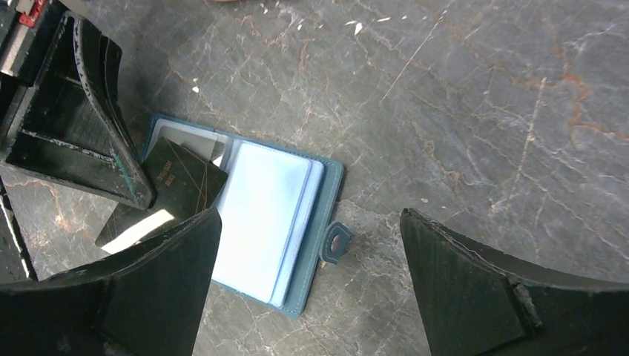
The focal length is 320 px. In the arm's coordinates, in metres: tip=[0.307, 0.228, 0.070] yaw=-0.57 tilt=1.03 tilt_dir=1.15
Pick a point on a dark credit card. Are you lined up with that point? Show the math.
Dark credit card: pixel (179, 180)
Going straight down, the gripper lands at: (332, 216)
Gap right in the image ~ -0.101 m
Gap up in the image ~ 0.024 m
Image right, in the arm's axes = (cos(yaw), sin(yaw)) = (cos(-0.57), sin(-0.57)) = (0.842, -0.540)
Image up, in the arm's axes = (-sin(yaw), cos(yaw)) = (0.540, 0.842)
Move = gap right * image right + gap up * image up = -0.101 * (0.842, -0.540) + 0.024 * (0.540, 0.842) = (-0.072, 0.075) m
New position = tip + move = (0.307, 0.228) + (-0.072, 0.075) = (0.235, 0.303) m
Length of the move = sqrt((-0.072)**2 + 0.075**2) = 0.104 m
Lined up (within 0.02 m)? 0.104 >= 0.02, so no
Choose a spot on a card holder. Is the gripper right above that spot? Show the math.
Card holder: pixel (271, 215)
Going straight down, the gripper lands at: (332, 216)
Gap right in the image ~ -0.039 m
Gap up in the image ~ 0.001 m
Image right, in the arm's axes = (cos(yaw), sin(yaw)) = (cos(-0.57), sin(-0.57)) = (0.842, -0.540)
Image up, in the arm's axes = (-sin(yaw), cos(yaw)) = (0.540, 0.842)
Move = gap right * image right + gap up * image up = -0.039 * (0.842, -0.540) + 0.001 * (0.540, 0.842) = (-0.032, 0.022) m
New position = tip + move = (0.307, 0.228) + (-0.032, 0.022) = (0.275, 0.250) m
Length of the move = sqrt((-0.032)**2 + 0.022**2) = 0.039 m
Lined up (within 0.02 m)? 0.039 >= 0.02, so no
